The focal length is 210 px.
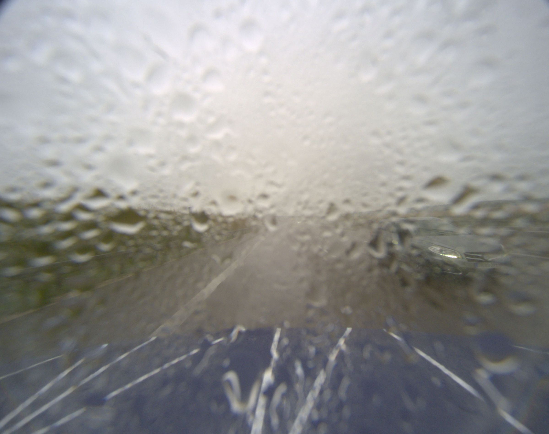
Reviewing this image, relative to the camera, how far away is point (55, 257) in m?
8.09

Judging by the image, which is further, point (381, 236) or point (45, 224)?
point (45, 224)

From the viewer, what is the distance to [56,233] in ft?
31.9

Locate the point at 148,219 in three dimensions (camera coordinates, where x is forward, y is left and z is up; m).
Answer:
(17.44, 10.36, -0.20)

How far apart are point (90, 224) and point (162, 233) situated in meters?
4.72

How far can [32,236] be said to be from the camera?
8544 mm

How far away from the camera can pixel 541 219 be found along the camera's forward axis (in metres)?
24.4

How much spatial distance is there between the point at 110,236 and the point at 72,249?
2.76 m

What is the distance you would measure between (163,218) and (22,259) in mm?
12984

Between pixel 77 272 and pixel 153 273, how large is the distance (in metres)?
2.07

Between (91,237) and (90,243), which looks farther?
(91,237)

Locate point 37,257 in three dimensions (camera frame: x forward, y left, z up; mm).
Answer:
(7563, 8369, -1438)

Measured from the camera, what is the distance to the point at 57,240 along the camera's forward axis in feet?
29.4

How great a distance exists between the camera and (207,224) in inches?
1103

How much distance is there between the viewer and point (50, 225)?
32.4ft

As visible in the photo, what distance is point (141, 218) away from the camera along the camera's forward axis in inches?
596

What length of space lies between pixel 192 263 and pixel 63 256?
4.80m

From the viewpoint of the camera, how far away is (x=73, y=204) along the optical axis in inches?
533

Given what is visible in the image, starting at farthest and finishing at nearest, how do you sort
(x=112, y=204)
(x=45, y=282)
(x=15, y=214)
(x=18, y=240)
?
(x=112, y=204), (x=15, y=214), (x=18, y=240), (x=45, y=282)

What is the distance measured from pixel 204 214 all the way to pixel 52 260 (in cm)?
2454

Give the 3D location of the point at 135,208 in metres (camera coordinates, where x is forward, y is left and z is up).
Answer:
(18.64, 12.12, 0.66)

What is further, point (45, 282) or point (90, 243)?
point (90, 243)

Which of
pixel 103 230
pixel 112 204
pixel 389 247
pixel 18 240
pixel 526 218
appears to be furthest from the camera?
pixel 526 218
